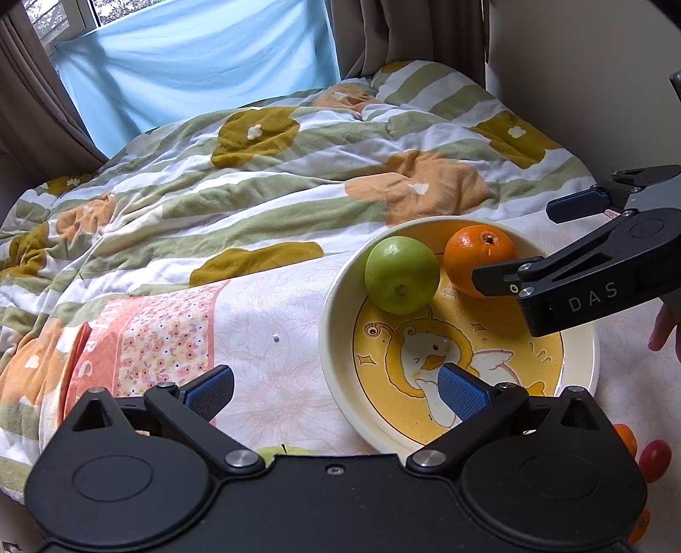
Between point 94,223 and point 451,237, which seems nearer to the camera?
point 451,237

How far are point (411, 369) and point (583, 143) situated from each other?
3.292 feet

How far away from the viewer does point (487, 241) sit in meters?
0.206

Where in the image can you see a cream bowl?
(336, 374)

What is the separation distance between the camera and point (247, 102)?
1139 mm

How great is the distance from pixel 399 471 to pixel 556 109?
3.859 feet

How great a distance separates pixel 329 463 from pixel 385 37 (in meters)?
1.172

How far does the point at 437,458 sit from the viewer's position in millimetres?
61

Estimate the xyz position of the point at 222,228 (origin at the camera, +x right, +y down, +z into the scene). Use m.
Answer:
(-0.235, -0.139, 0.621)

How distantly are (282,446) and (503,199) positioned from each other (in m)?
0.590

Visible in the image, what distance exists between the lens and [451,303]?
0.233m

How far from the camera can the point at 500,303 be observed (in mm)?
225

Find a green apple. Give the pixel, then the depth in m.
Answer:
(401, 275), 0.204 m

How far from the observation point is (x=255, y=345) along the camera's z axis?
0.245 metres

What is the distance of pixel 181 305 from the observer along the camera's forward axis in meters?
0.289

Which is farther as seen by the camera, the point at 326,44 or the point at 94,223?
the point at 326,44

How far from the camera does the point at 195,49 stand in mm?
903

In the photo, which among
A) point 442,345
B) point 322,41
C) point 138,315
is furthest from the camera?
point 322,41

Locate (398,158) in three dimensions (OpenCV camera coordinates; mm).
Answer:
(138, -300, 644)

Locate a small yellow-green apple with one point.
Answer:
(283, 451)
